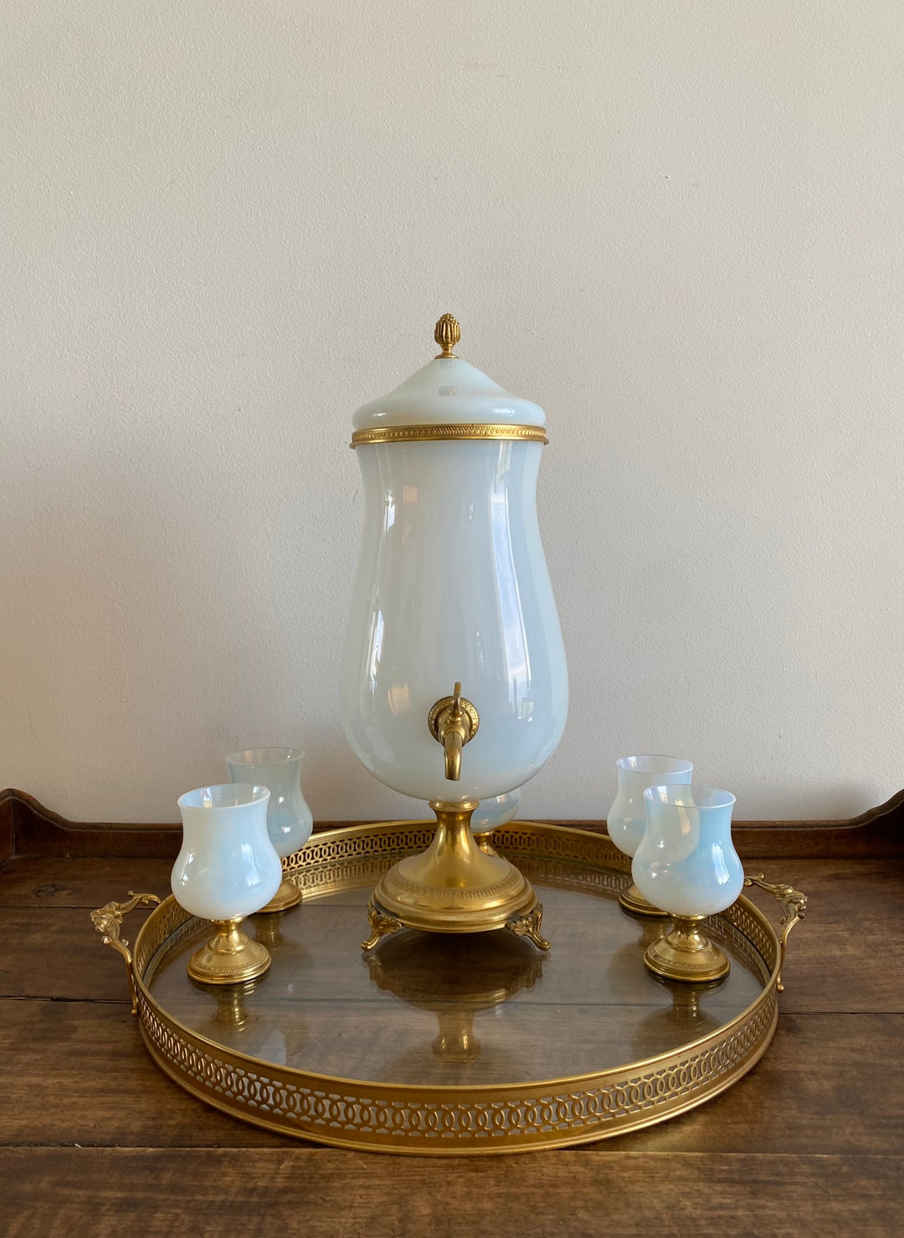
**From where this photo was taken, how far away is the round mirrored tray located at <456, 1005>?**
69.5cm.

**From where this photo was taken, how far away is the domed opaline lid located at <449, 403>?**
70.0cm.

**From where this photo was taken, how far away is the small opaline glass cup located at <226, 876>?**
70.4cm.

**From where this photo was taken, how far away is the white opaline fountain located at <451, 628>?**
71.6cm.

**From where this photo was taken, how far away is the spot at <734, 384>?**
92.6cm.

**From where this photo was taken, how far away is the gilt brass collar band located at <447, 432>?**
69.9cm.

